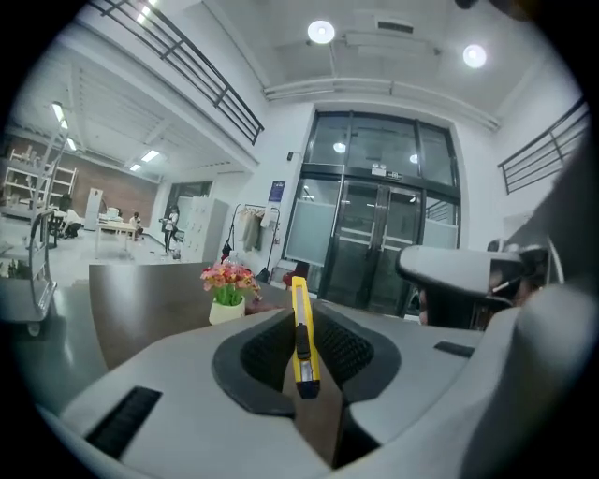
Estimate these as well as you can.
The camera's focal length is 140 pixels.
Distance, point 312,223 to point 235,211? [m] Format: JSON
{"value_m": 1.61}
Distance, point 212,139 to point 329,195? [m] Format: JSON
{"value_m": 2.35}
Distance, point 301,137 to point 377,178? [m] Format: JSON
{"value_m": 1.83}
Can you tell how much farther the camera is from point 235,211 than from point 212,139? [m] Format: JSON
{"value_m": 0.98}
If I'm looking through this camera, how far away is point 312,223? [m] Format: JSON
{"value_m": 2.85}
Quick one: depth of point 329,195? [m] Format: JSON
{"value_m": 2.81}
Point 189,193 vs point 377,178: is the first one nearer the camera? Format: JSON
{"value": false}
